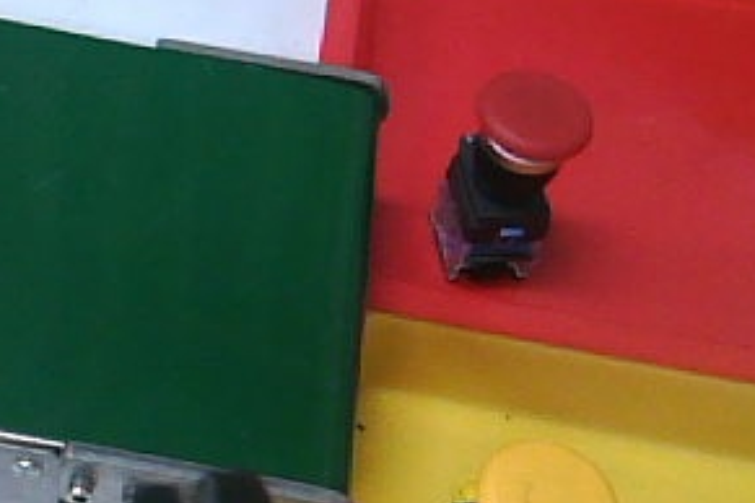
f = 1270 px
Query: Does the red button come in narrower than 6 cm?
1) No
2) Yes
Result: 2
Query: Does the red button have to shift right or left so it's in the horizontal middle of the photo?
1) right
2) left
Result: 2
